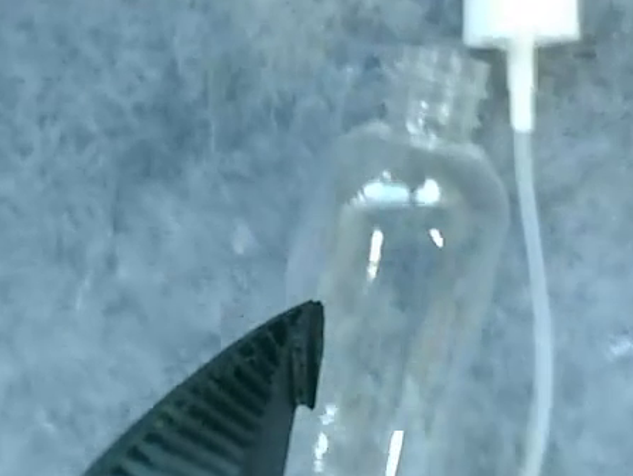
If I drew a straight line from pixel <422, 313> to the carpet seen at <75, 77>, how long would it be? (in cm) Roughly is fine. Around 11 centimetres.
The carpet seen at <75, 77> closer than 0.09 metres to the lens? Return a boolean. False
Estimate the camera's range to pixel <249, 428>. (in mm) Around 97 millimetres.
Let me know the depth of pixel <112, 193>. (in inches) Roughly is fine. Around 7 inches.
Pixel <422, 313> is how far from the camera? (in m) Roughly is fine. Around 0.16 metres.
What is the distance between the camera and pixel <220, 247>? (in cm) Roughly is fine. Around 17 centimetres.
